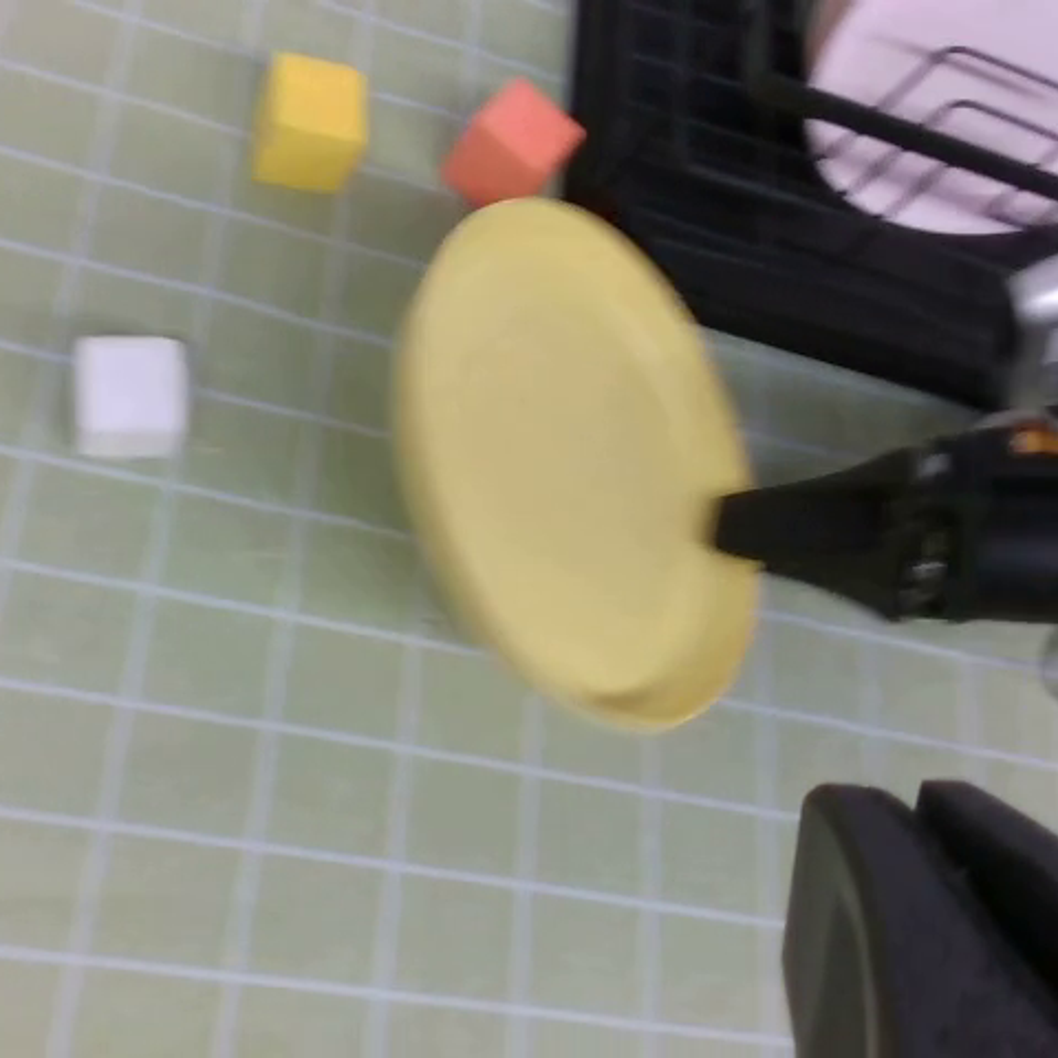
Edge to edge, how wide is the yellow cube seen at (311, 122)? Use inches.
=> 1.7
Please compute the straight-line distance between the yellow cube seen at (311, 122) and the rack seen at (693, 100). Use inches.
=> 8.2
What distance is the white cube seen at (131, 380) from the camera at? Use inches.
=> 18.2
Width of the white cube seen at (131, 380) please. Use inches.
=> 1.5
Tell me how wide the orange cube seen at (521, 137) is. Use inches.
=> 2.1
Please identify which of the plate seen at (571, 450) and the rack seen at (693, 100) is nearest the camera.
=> plate
